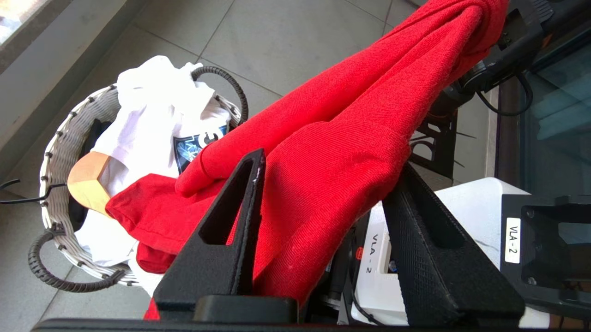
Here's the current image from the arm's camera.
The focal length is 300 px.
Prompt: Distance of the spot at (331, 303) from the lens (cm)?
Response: 56.4

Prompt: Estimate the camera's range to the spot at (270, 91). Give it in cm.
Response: 106.7

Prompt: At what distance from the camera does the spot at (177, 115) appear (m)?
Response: 0.567

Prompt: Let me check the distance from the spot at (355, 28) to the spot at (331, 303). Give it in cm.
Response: 115.8

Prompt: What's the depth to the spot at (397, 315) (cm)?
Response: 37.7

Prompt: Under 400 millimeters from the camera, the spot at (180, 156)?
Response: no

